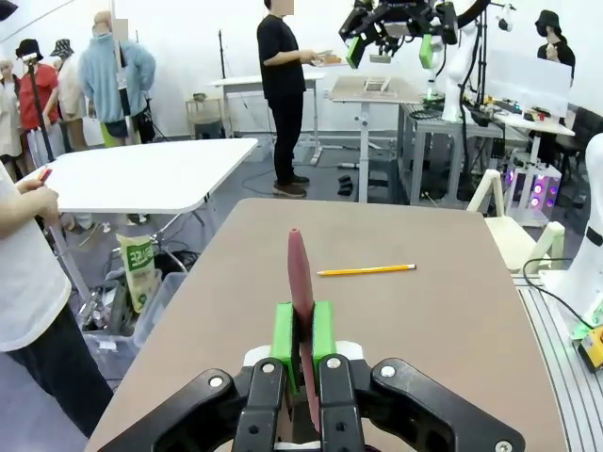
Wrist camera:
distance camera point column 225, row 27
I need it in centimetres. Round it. 347 centimetres
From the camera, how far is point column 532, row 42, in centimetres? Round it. 277 centimetres
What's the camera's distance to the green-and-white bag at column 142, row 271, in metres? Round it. 1.69 metres
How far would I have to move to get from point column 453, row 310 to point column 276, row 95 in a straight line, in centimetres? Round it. 212 centimetres
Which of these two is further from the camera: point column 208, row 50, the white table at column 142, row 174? point column 208, row 50
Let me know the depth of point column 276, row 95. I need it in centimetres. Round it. 226 centimetres
